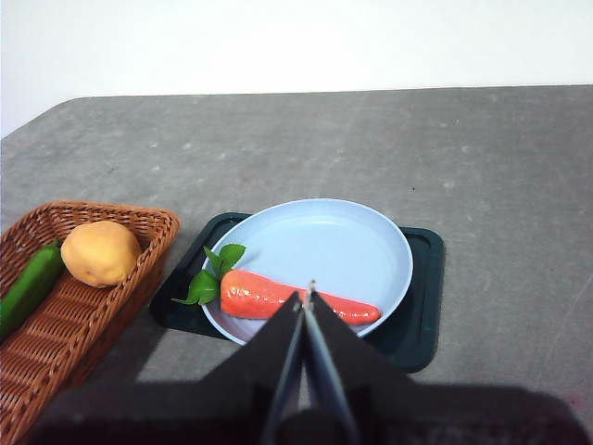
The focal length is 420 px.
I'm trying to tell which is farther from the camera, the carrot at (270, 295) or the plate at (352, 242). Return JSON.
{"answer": "plate"}
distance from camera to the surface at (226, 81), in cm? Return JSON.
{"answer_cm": 81.2}
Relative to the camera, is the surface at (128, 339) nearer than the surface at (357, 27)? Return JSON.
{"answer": true}
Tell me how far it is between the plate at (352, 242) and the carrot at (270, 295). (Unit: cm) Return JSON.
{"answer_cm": 11.6}
